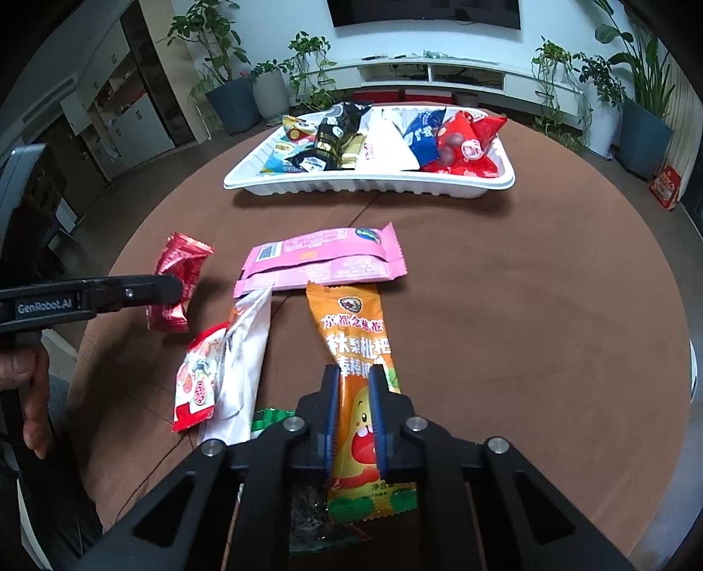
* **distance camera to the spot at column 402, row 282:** 164 millimetres
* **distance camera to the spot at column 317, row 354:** 146 millimetres
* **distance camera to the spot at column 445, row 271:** 163 millimetres
